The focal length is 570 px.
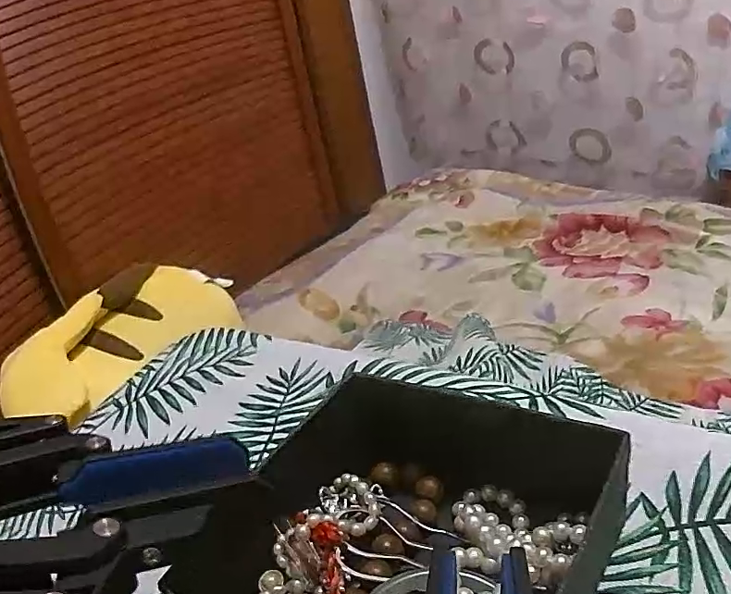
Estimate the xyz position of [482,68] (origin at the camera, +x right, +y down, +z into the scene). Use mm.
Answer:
(393, -873, 2003)

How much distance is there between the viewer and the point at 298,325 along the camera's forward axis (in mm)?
928

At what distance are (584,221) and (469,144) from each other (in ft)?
3.71

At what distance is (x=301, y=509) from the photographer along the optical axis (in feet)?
0.76

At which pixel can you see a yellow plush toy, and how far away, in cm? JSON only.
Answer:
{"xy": [110, 340], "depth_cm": 70.4}

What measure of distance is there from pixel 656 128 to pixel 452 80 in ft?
2.56

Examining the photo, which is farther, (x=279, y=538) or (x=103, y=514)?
(x=279, y=538)

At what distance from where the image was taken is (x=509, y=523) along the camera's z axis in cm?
22.0

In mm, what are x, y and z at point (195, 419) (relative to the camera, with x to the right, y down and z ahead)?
(-115, 76, 365)

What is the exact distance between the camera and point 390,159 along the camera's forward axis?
2.39m

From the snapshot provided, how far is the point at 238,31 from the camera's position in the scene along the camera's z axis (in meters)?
1.12

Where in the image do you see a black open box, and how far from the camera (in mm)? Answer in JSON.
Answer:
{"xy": [483, 411], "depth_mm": 214}

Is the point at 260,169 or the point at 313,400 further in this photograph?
the point at 260,169

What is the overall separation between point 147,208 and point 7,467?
94.2cm

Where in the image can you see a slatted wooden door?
(18,78)

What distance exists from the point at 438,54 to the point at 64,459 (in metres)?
2.19

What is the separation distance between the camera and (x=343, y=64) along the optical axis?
2.06 m

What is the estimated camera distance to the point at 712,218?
1051mm

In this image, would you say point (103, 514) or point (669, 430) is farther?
point (669, 430)

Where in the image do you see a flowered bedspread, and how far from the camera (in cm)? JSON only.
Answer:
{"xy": [665, 284], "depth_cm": 88.6}

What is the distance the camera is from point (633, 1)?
5.156ft
